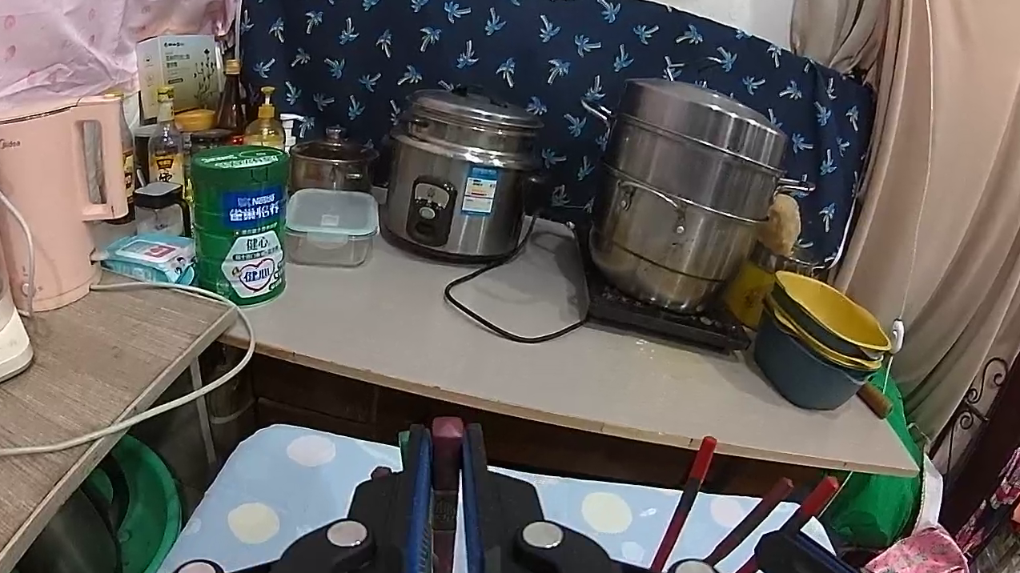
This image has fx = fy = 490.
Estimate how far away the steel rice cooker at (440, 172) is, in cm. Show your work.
Physical size ≈ 23.1 cm
Endpoints: (389, 159), (527, 195)
Size in the image = √((527 - 389)² + (195 - 159)²) = 143 px
Distance = focal length × physical size / size in the image = 490 × 23.1 / 143 = 79.2 cm
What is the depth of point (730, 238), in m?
0.621
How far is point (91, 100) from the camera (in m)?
0.418
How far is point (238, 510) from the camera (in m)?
0.392
